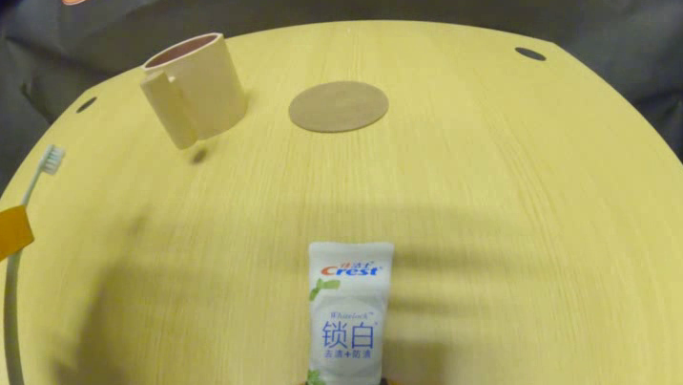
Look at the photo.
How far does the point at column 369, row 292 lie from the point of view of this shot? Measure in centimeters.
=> Roughly 13.5 centimeters.
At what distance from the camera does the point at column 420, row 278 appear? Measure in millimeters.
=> About 155 millimeters.
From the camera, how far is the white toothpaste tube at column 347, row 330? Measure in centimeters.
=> The white toothpaste tube at column 347, row 330 sits about 12.2 centimeters away.
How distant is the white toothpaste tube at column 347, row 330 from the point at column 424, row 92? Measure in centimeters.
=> Estimated: 25.7 centimeters.
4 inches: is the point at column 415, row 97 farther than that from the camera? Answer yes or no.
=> yes
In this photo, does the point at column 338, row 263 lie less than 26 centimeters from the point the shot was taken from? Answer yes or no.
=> yes
